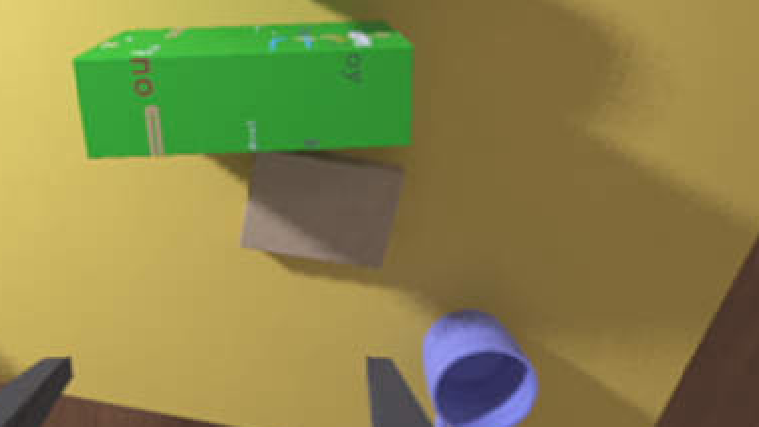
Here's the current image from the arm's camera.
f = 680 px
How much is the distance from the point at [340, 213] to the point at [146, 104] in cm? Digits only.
20.7

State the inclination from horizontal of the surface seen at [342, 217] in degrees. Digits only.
0

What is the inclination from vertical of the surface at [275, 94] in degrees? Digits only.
90

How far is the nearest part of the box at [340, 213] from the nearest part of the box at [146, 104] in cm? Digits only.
3.0

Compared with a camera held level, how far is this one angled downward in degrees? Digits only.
67

